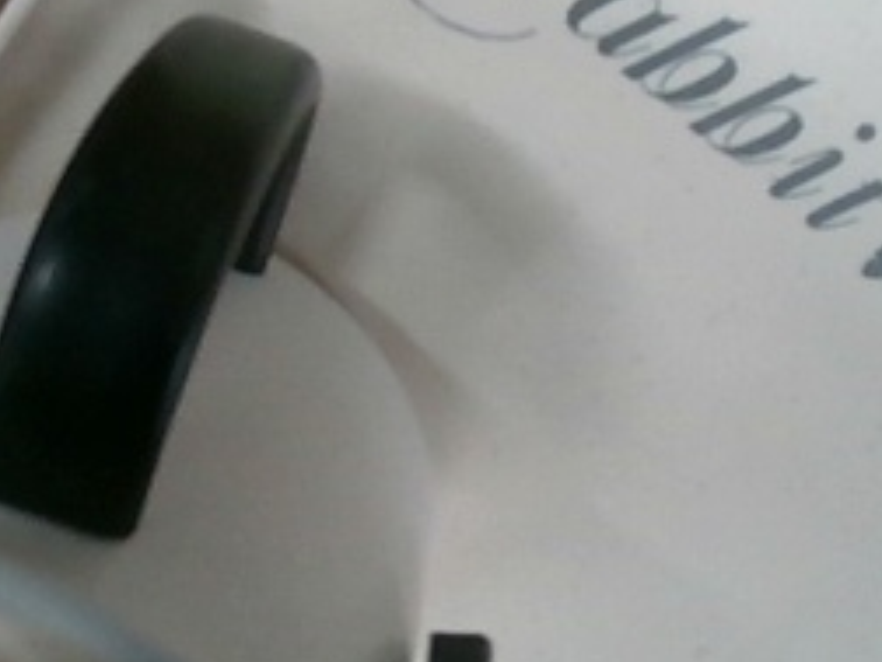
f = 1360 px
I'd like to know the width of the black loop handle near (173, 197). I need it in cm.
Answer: 1.6 centimetres.
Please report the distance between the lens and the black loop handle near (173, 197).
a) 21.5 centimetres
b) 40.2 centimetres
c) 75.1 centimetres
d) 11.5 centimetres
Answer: d
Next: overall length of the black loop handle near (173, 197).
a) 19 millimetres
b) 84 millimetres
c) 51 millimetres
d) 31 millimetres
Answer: c
